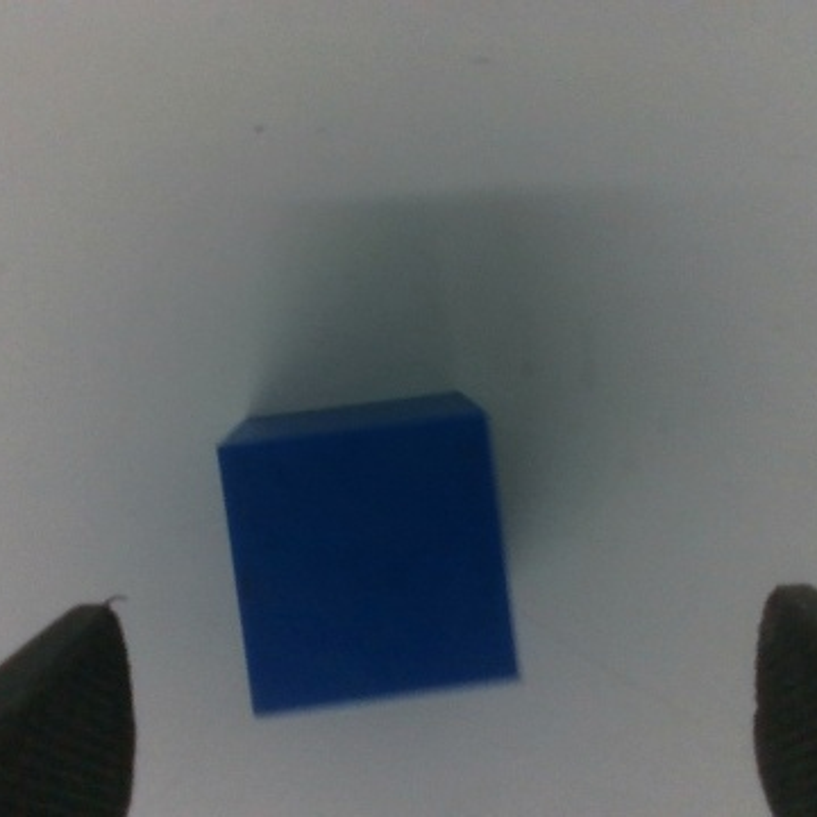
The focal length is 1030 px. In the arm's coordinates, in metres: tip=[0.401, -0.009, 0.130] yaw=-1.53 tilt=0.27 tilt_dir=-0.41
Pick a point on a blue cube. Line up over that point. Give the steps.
Blue cube: pixel (368, 552)
Spot straight below the gripper: (389, 544)
Error right in the picture: about -0.004 m
Error up in the picture: about -0.002 m
Picture right, in the arm's axes = (cos(yaw), sin(yaw)) = (cos(-1.53), sin(-1.53)) = (0.041, -0.999)
Picture up, in the arm's axes = (-sin(yaw), cos(yaw)) = (0.999, 0.041)
Move = error right * picture right + error up * picture up = -0.004 * (0.041, -0.999) + (-0.002) * (0.999, 0.041) = (-0.002, 0.004) m
Target = tip + move = (0.401, -0.009) + (-0.002, 0.004) = (0.399, -0.005) m
Length of the move = sqrt((-0.002)^2 + 0.004^2) = 0.004 m
Lined up already (within 0.02 m)? 0.004 < 0.02, so yes
